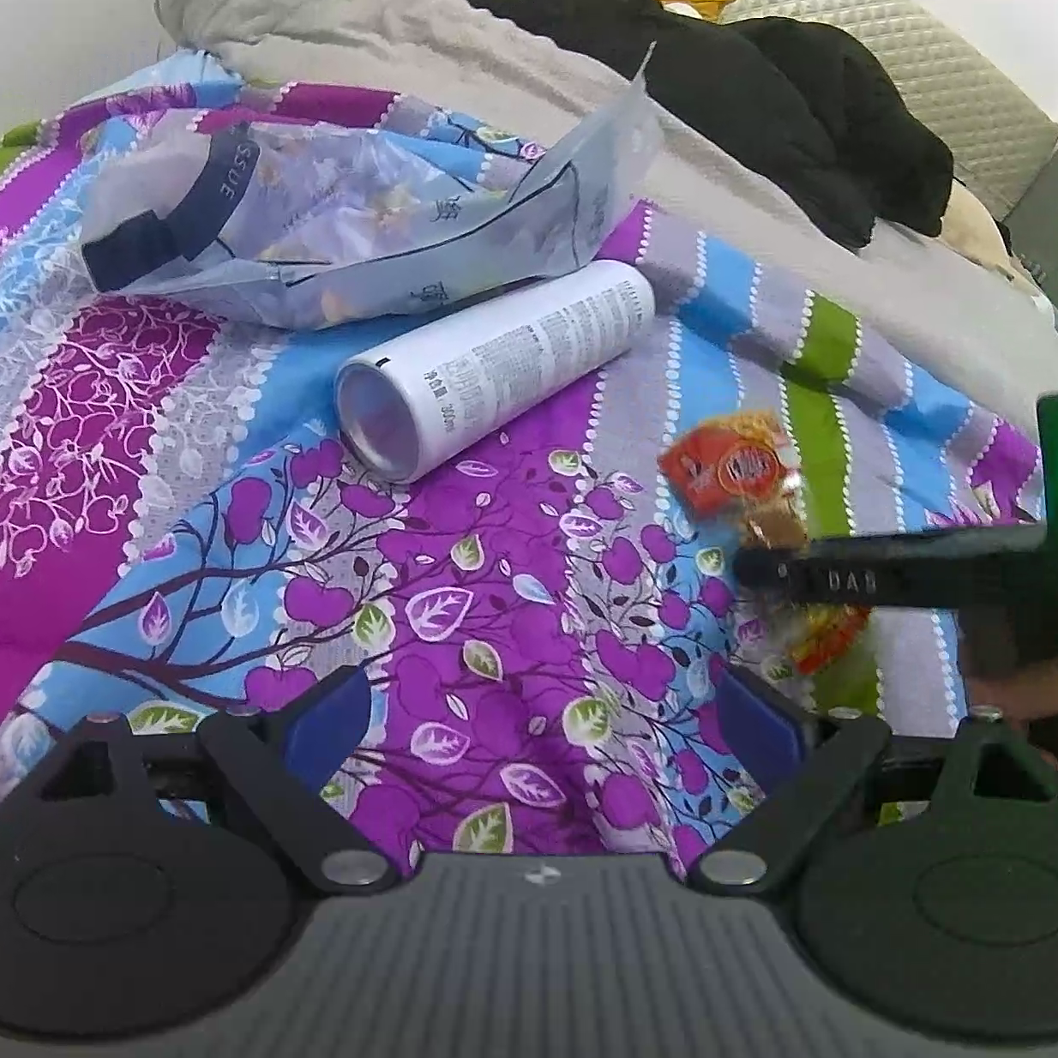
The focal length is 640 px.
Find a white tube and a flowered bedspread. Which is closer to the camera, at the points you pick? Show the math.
White tube: pixel (420, 397), depth: about 24.1 cm
Flowered bedspread: pixel (116, 501), depth: about 19.9 cm
Depths: 19.9 < 24.1
Closer to the camera: flowered bedspread
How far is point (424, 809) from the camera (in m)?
0.19
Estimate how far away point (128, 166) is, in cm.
20.4
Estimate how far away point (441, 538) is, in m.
0.26
